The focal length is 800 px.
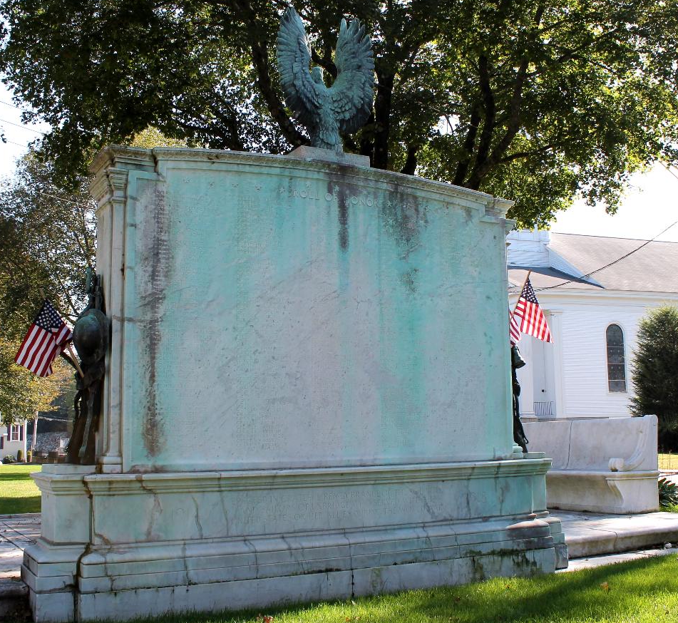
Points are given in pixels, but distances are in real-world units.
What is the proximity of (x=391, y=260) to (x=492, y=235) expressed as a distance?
1437 mm

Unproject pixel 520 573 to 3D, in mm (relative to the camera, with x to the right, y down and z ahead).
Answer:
(1721, 2489, 7584)

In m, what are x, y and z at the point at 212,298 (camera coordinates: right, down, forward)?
(-1.07, -0.11, 6.76)

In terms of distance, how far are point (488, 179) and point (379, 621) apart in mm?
14385

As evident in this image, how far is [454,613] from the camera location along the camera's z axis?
5961mm

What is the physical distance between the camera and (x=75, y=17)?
15.1 m

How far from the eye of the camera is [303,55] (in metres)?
7.69

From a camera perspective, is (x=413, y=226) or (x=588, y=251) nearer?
(x=413, y=226)

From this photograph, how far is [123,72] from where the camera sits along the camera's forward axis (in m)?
15.8

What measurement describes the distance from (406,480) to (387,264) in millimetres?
2034

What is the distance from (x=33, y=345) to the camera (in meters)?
9.91

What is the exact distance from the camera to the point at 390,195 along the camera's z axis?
7755mm

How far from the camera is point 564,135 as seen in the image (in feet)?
55.2

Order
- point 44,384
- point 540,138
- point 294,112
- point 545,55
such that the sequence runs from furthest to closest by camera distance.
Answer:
point 44,384
point 540,138
point 545,55
point 294,112

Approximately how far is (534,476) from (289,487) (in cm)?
282

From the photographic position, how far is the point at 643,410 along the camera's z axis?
1300 inches

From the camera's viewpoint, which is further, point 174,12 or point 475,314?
point 174,12

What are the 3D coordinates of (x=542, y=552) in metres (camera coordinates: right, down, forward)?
(1.99, 2.36, 7.81)

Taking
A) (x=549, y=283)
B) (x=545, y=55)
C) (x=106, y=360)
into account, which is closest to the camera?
(x=106, y=360)

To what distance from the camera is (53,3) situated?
46.9 feet

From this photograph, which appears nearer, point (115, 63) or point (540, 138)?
point (115, 63)

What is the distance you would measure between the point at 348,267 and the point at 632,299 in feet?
107

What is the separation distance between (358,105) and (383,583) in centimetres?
456
